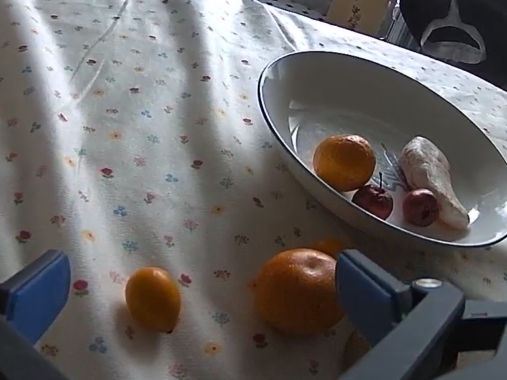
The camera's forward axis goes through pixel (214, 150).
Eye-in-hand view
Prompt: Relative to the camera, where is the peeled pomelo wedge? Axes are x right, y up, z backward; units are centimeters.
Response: 15.6, -2.9, -30.7

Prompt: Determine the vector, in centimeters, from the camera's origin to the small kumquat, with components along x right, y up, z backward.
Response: -2.1, -6.7, -20.0

